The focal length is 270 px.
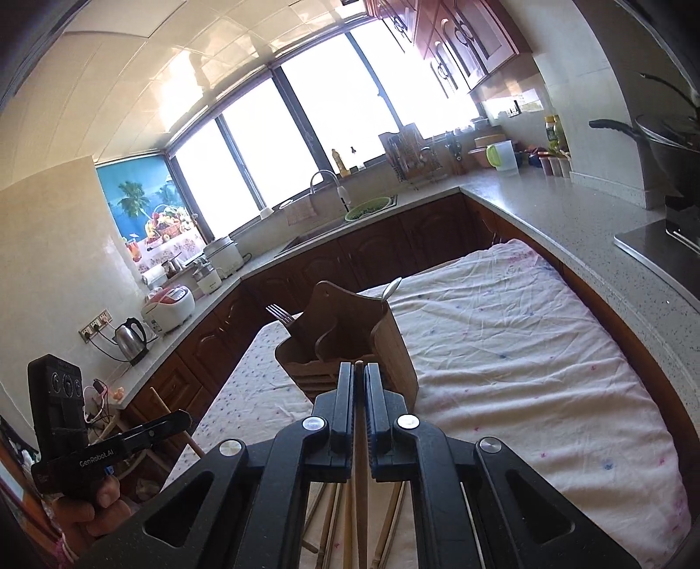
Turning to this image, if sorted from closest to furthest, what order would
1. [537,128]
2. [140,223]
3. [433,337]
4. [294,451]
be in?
[294,451] < [433,337] < [537,128] < [140,223]

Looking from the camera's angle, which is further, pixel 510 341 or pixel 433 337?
pixel 433 337

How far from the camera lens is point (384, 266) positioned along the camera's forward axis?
1.48 metres

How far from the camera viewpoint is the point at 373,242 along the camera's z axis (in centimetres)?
141.5

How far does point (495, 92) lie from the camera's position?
108.0 centimetres

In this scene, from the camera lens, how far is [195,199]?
216.7 centimetres

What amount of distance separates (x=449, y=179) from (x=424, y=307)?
4.019ft

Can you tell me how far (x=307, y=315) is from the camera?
0.36 metres

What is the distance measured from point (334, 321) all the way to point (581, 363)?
33.1 centimetres

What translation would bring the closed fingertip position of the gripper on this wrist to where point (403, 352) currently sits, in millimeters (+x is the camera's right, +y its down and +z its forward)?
(57, 27, 196)

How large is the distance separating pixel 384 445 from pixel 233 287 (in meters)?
1.70

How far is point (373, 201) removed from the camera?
163.2 centimetres

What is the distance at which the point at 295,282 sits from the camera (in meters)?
1.60

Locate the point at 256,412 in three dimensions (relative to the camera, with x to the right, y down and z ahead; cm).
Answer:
(-18.8, 21.3, 45.6)

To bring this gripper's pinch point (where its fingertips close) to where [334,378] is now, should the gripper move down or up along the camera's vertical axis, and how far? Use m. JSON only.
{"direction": "down", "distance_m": 0.059}

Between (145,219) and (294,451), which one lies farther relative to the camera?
(145,219)

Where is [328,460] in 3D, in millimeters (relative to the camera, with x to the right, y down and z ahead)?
(-8, 47, 70)

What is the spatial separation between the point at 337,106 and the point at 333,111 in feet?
0.18

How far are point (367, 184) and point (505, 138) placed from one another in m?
1.05

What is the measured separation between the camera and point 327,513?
23.5 centimetres

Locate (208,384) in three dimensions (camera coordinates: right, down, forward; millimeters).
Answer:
(-752, 425, 1181)

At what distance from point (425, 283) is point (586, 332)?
372 millimetres

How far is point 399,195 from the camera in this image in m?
1.61

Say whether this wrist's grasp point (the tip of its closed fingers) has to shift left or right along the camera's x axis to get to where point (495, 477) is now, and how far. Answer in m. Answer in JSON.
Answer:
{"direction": "right", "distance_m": 0.035}

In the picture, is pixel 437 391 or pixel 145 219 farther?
pixel 145 219

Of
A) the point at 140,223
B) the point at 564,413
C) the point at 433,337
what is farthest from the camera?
the point at 140,223

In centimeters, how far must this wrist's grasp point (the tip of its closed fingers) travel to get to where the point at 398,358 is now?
18.6
